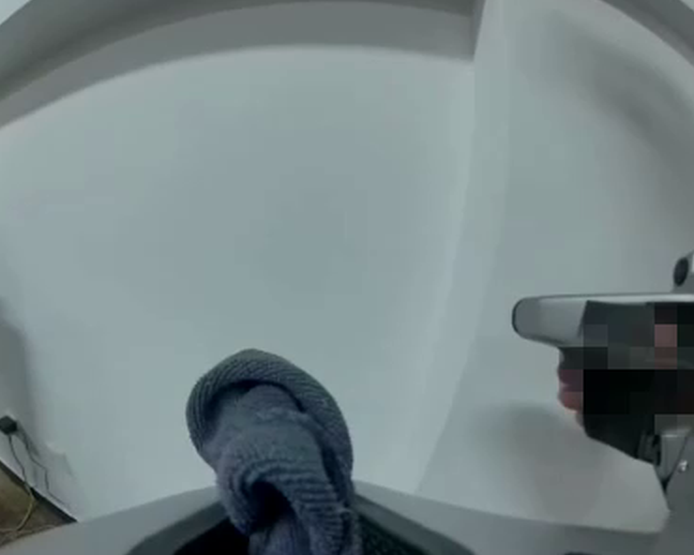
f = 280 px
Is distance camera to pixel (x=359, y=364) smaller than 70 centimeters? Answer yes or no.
Yes.

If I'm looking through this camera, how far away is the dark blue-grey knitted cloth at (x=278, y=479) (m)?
That's 0.05 meters.

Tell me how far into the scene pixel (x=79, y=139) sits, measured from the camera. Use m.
Depth: 0.42 meters.

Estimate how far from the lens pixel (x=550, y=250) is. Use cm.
27 centimeters, roughly.

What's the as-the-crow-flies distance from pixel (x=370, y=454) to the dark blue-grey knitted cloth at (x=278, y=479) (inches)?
Close to 17 inches.

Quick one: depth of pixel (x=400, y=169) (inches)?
Looks like 16 inches.

